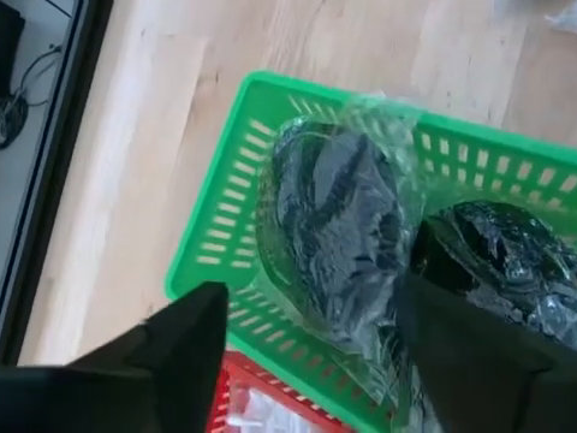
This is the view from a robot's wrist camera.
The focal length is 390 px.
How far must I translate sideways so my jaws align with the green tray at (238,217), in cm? left: 3.0 cm
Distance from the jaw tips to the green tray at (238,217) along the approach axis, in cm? 9.1 cm
